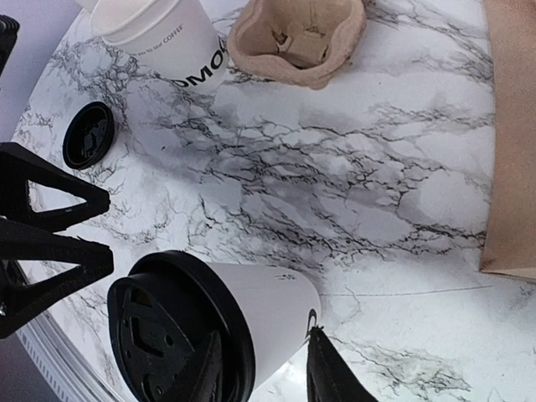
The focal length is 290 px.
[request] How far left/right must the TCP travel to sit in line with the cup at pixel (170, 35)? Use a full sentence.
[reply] The left/right displacement of the cup at pixel (170, 35) relative to the tool tip is 7.0 centimeters to the left.
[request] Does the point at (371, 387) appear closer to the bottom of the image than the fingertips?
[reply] Yes.
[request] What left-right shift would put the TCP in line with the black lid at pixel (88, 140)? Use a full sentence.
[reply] The arm's lateral step to align the jaws with the black lid at pixel (88, 140) is 22.1 centimeters to the left.
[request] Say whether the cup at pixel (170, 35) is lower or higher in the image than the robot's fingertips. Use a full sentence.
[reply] In the image, the cup at pixel (170, 35) appears higher than the robot's fingertips.
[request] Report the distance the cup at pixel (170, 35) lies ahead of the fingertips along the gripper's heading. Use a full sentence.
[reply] In the pointing direction, the distance still to close between the jaws and the cup at pixel (170, 35) is 16.7 centimeters.
